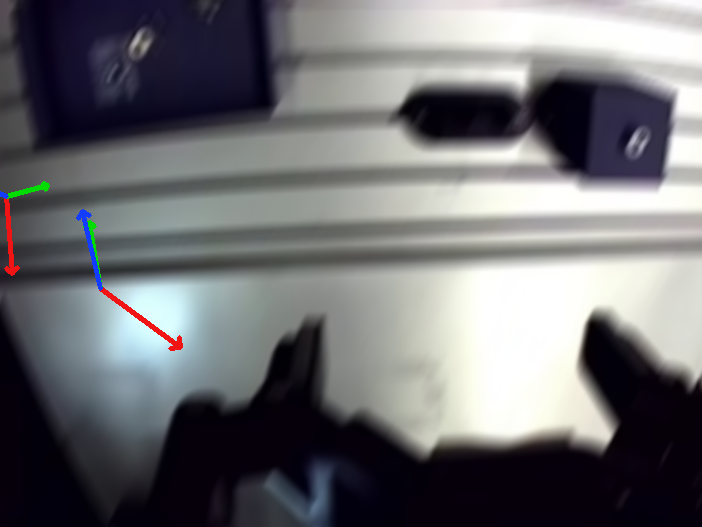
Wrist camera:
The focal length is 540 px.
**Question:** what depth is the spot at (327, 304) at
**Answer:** About 49.0 cm.

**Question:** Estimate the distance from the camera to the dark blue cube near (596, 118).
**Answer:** About 35.3 cm.

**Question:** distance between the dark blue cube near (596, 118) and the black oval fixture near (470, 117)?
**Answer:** About 10.0 cm.

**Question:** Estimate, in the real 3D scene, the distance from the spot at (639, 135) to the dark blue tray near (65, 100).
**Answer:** About 46.2 cm.

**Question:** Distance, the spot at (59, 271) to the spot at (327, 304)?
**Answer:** About 26.8 cm.

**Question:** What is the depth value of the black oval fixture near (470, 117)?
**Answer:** About 40.6 cm.

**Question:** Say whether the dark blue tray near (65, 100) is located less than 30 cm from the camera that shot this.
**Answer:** No.

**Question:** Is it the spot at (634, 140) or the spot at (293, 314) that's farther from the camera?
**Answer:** The spot at (293, 314).

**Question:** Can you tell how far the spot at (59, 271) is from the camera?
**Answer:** About 47.6 cm.

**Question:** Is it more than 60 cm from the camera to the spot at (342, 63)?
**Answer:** No.

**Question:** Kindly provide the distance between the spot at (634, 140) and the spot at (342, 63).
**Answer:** About 23.3 cm.

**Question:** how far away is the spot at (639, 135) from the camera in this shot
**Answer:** About 35.2 cm.

